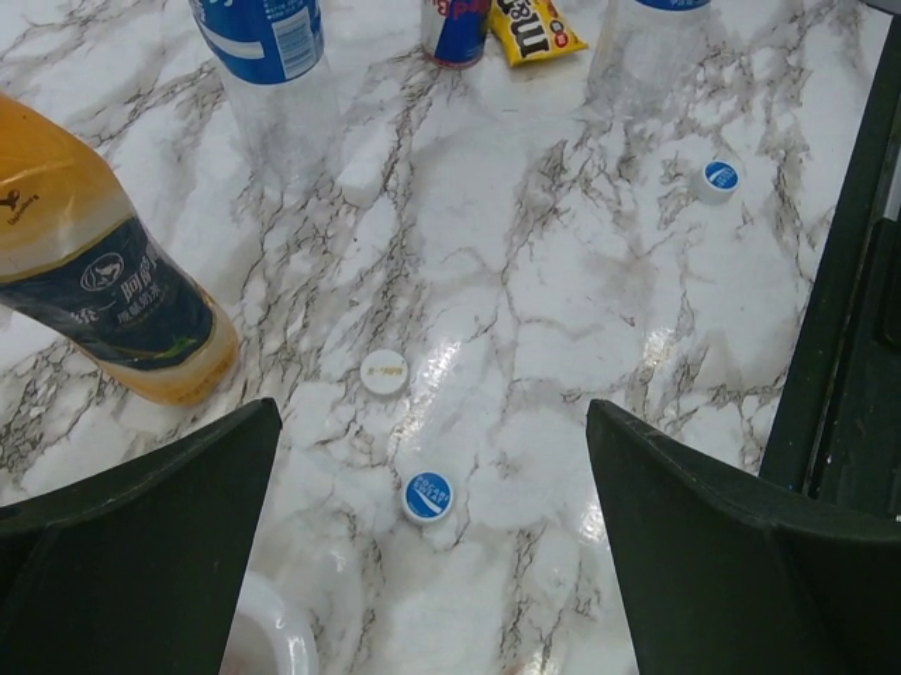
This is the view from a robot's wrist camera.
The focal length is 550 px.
Looking at the blue label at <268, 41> and the white cap at <718, 182>, the one lying closer to the gripper's fingertips is the blue label.
the depth move for the blue label to reach the yellow candy pack, relative to the camera, is farther
The vertical direction in the picture that takes the yellow candy pack to the white cap at <718, 182> is down.
As viewed by the camera, the yellow candy pack sits, relative to the gripper fingers, on the right.
